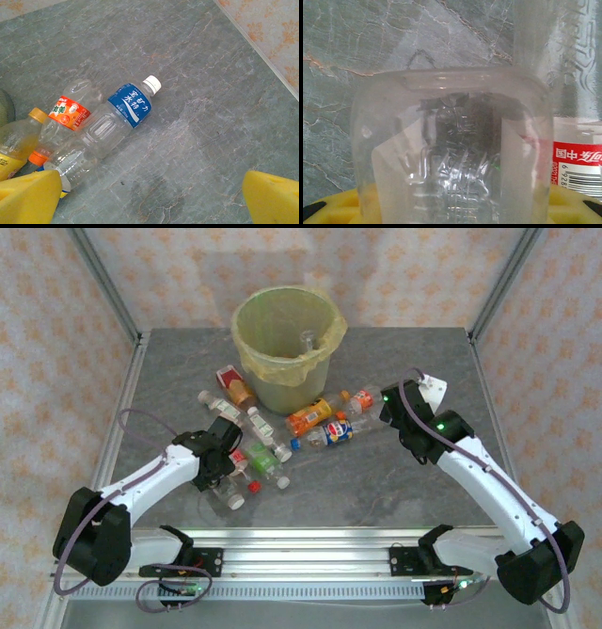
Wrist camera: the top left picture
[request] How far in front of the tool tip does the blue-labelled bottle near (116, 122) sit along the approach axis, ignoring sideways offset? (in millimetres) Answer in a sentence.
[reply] I'd say 175 millimeters.
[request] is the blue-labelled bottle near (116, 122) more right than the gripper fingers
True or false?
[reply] False
